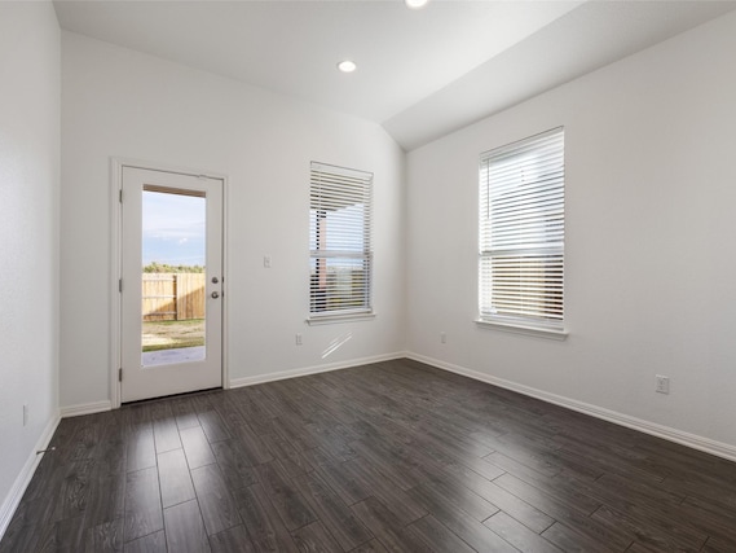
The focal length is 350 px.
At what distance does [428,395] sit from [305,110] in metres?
3.39

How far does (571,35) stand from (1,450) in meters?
4.34

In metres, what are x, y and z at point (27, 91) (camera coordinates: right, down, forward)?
(-1.97, -1.07, 2.01)

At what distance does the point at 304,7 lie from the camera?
257 centimetres

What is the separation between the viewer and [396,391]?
3487mm

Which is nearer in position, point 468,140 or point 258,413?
point 258,413

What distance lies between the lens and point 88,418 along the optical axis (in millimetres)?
2787

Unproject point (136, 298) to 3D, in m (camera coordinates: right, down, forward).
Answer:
(-2.06, 0.20, 3.10)

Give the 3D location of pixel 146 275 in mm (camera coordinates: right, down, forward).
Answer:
(-1995, -11, 3143)

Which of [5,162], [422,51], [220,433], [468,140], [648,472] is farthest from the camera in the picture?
[468,140]

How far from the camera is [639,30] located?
2.53 meters

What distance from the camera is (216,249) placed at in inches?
137

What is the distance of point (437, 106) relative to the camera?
394 centimetres

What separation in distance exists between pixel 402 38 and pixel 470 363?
10.8 ft

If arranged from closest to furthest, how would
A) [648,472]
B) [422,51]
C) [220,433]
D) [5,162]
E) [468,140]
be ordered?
[5,162], [648,472], [220,433], [422,51], [468,140]

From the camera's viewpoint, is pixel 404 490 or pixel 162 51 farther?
pixel 162 51

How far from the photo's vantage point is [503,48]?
3006 millimetres

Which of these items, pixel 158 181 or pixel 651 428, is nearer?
pixel 651 428

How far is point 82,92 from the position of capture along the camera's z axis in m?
2.90

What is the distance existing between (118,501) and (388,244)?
3.75 m

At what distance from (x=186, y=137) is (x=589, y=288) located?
3.89 metres

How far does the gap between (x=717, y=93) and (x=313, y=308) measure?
384 centimetres

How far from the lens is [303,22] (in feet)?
8.98
